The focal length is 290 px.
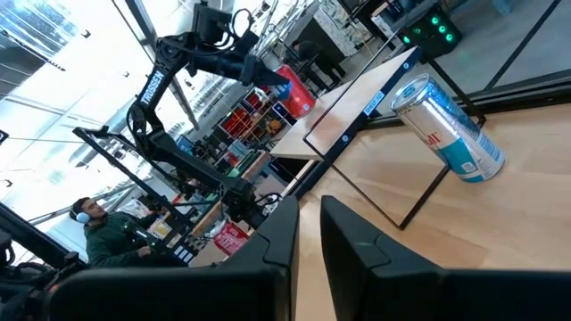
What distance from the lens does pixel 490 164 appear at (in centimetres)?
32.1

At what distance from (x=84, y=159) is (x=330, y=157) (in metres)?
4.355

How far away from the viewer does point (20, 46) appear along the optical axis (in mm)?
2161

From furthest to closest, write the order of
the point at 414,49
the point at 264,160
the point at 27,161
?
the point at 27,161
the point at 264,160
the point at 414,49

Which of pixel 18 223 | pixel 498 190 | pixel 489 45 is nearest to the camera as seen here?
pixel 498 190

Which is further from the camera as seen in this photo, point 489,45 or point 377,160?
point 489,45

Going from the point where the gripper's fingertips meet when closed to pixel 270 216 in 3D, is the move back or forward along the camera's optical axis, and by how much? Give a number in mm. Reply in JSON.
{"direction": "back", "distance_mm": 27}

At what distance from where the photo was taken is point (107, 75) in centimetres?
331.6

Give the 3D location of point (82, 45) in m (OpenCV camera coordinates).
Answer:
(-1.887, -1.068, 2.685)

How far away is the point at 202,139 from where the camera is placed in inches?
150.40

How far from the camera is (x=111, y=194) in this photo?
372.2 centimetres

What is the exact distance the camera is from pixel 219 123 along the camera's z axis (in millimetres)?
3895

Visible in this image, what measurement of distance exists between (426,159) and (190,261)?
1.990 metres

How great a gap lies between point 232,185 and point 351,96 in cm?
41.1

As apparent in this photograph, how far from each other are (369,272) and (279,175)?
7.041 feet

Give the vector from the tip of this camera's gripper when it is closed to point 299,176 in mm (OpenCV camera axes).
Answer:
(33, 28, 751)

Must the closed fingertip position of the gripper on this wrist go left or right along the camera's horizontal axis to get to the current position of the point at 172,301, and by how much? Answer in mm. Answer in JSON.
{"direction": "left", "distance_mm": 25}

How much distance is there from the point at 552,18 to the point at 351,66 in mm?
2542

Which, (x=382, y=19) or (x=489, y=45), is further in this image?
(x=382, y=19)

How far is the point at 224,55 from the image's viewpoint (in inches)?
24.19

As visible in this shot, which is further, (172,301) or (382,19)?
(382,19)

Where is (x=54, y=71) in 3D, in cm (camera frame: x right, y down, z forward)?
(-213.5, -82.2, 267.2)

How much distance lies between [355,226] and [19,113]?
373.5 cm

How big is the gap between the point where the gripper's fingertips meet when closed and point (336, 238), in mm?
26

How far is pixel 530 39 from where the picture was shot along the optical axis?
6.574ft

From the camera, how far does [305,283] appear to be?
1.525 ft

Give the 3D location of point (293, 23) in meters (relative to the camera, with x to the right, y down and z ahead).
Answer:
(0.125, -1.998, 4.231)
